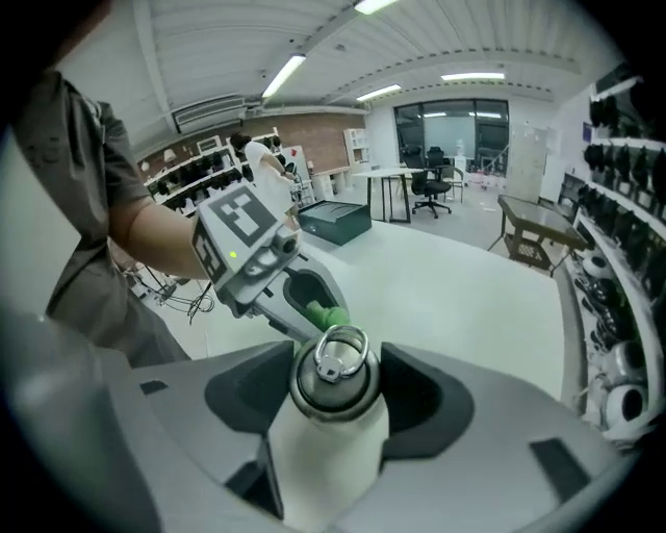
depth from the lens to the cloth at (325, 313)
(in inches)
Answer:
~6.6 in
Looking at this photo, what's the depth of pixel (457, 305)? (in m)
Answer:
~0.230 m
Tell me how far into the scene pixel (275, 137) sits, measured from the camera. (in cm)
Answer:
~265.2 cm
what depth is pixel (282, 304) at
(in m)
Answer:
~0.149 m
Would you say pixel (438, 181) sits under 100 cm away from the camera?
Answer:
No
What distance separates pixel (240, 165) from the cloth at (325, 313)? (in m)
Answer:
~3.681 m
